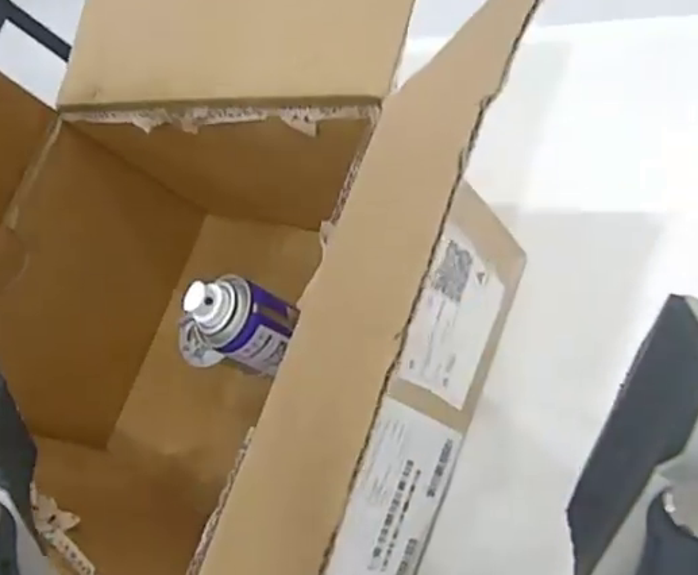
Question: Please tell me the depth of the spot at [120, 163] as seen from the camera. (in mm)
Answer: Its depth is about 497 millimeters.

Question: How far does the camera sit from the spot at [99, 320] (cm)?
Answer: Looks like 50.7 centimeters.

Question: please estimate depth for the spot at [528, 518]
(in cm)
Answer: The camera is 33.2 centimeters from the spot at [528, 518].

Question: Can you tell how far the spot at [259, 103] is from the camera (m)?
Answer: Roughly 0.319 meters from the viewpoint.

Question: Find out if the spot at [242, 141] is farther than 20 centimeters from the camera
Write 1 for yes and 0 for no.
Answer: 1

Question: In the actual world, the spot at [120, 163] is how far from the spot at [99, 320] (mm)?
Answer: It comes to 122 millimeters.

